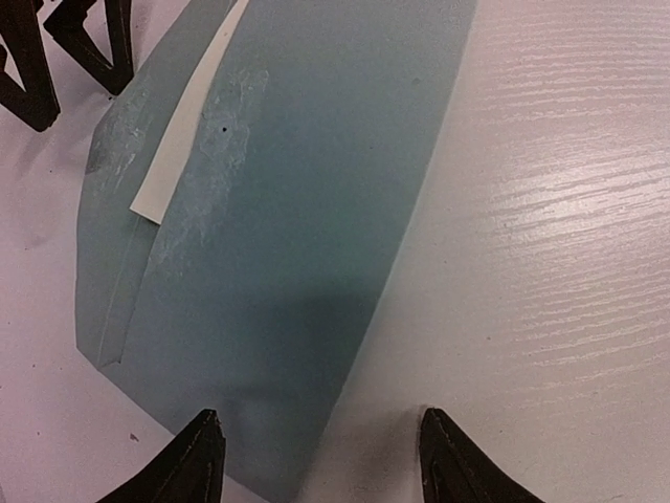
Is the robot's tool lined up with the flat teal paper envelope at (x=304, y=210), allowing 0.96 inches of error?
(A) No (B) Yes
A

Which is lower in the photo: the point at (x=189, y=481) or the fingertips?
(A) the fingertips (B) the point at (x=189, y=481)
B

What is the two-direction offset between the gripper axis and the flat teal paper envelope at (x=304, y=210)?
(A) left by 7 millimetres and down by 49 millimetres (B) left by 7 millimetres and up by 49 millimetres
B

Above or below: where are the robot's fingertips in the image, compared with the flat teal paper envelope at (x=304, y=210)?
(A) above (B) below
B

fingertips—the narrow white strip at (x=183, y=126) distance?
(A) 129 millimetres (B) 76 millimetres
A

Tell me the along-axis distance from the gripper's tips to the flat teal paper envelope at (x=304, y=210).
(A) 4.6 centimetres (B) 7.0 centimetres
A

